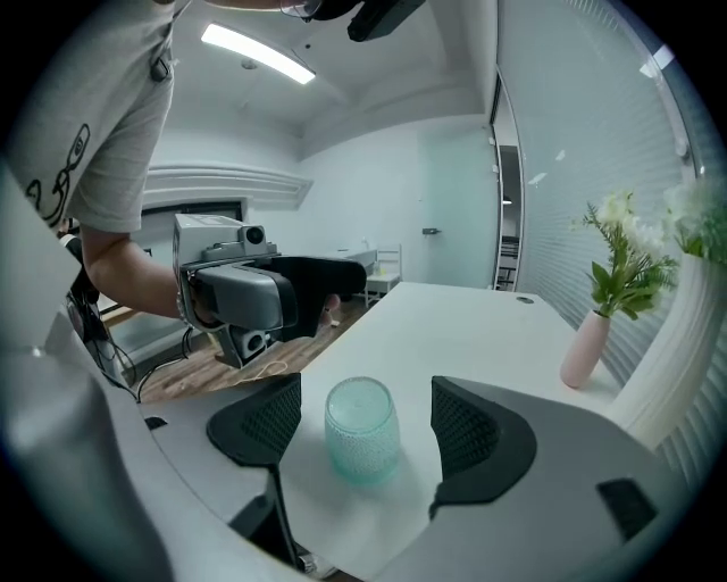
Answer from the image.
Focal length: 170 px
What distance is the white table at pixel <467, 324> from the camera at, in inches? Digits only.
15.1
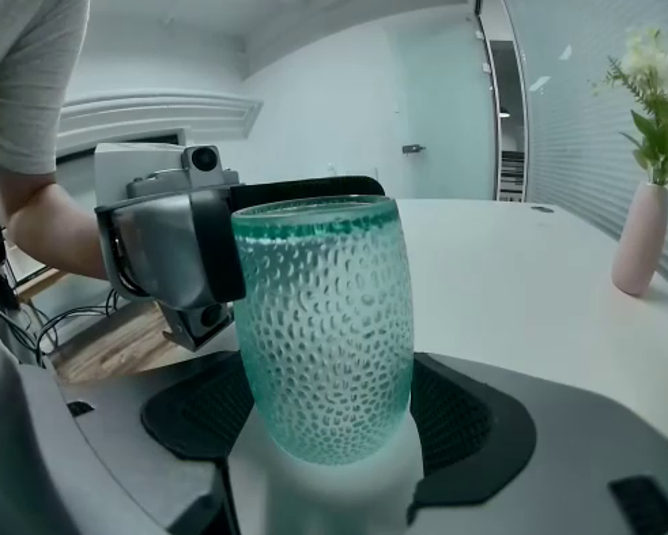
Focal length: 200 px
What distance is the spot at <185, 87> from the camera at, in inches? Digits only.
63.0
